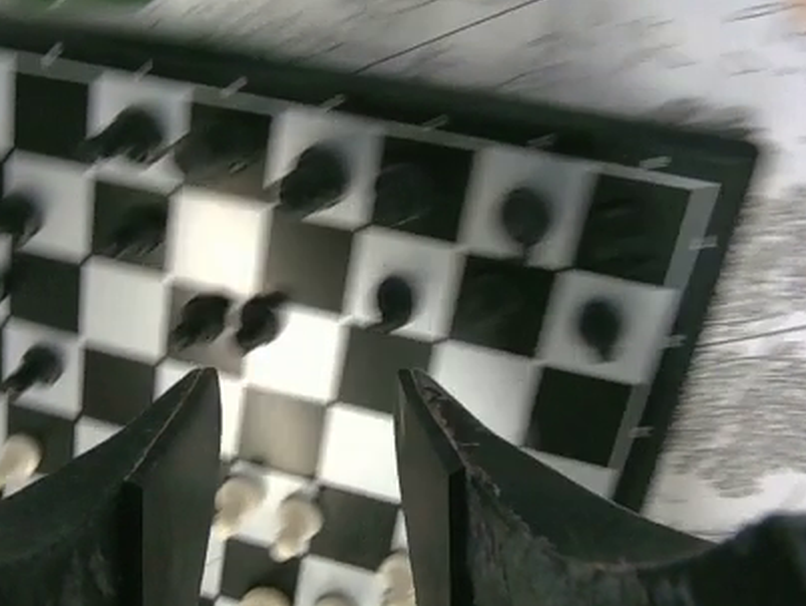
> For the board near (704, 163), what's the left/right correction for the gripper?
right by 0.113 metres
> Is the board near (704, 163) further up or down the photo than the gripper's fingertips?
up
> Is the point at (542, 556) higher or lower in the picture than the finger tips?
lower
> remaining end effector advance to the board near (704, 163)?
~0.088 metres
